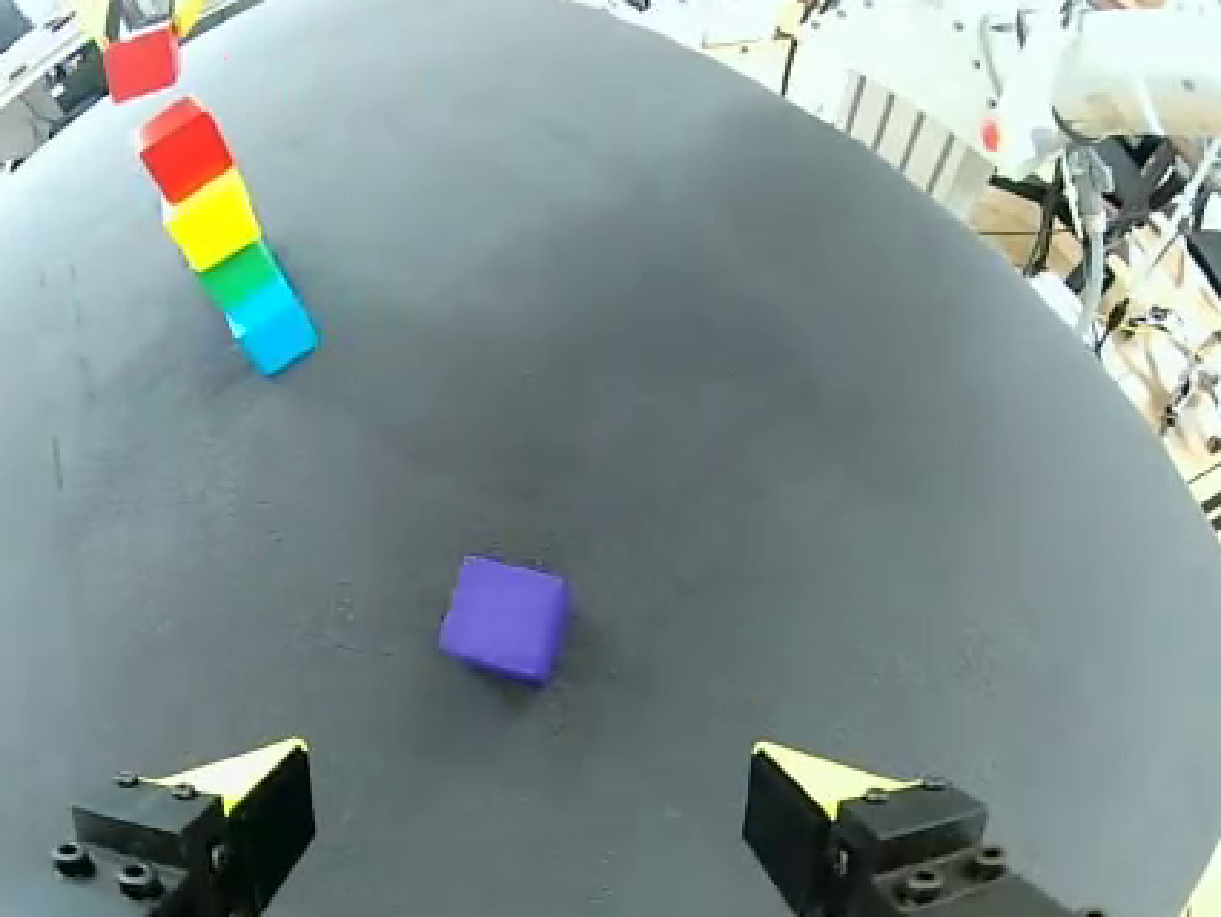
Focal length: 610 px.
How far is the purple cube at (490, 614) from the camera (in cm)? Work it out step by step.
Physical size ~ 3.3 cm
Opposite edges: (452, 605), (560, 633)
Size in pixels = sqrt((560 - 452)**2 + (633 - 605)**2) = 112 px
Distance = focal length * physical size / size in pixels = 610 * 3.3 / 112 = 18.0 cm
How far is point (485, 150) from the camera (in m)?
0.296
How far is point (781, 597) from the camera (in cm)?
19.4
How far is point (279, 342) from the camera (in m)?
0.240
